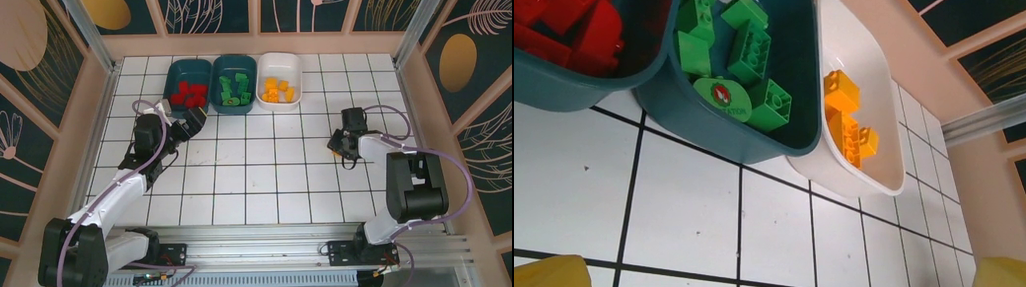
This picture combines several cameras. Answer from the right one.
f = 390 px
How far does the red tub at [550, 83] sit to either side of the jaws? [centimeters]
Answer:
11.3 cm left
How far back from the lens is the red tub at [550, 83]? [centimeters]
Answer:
approx. 19.2 cm
